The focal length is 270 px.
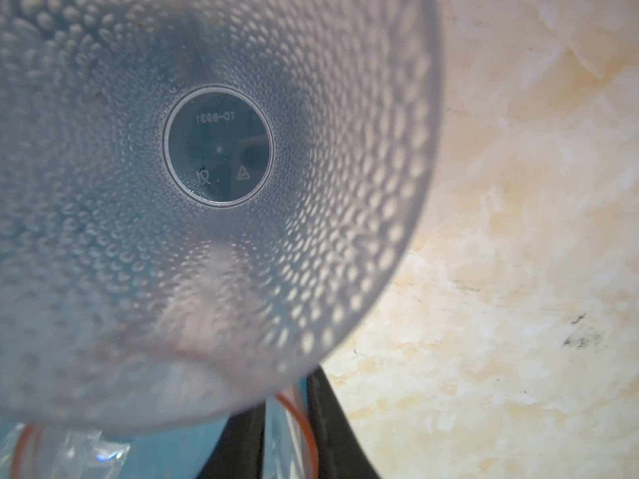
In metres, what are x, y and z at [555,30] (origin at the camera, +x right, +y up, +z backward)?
(0.109, 0.092, -0.138)

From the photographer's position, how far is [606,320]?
0.199 metres

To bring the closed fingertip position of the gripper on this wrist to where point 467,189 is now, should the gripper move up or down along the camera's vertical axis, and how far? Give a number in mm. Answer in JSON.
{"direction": "up", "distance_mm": 72}

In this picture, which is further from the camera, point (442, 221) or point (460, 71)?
point (442, 221)

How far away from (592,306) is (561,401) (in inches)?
2.69

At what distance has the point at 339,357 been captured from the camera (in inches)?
6.64

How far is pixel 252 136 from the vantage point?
0.117 m

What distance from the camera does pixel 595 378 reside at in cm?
21.3

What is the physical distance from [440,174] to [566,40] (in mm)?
79

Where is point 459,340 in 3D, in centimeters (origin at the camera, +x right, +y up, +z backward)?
(8.4, -5.8, -18.2)

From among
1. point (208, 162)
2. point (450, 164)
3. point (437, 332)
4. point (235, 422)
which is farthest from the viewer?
point (437, 332)

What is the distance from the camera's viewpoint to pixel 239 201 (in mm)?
124

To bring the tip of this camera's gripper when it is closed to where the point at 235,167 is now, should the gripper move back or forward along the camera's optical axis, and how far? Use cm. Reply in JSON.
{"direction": "forward", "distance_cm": 2.4}

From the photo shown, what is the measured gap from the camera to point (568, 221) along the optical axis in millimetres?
171

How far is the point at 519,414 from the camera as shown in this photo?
0.694ft

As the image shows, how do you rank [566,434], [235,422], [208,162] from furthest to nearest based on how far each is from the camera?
[566,434] → [208,162] → [235,422]

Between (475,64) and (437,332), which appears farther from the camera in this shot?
(437,332)

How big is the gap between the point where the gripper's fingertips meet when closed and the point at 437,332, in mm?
117

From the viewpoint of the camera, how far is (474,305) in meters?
0.176

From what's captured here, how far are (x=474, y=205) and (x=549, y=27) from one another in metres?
0.081

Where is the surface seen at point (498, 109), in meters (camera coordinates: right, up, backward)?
(0.087, 0.061, -0.144)

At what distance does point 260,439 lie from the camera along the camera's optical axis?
0.245 feet

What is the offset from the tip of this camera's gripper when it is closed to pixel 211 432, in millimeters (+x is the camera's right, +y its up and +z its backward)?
(-52, -62, -63)

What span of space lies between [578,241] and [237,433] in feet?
0.675

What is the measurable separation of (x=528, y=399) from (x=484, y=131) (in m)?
0.174
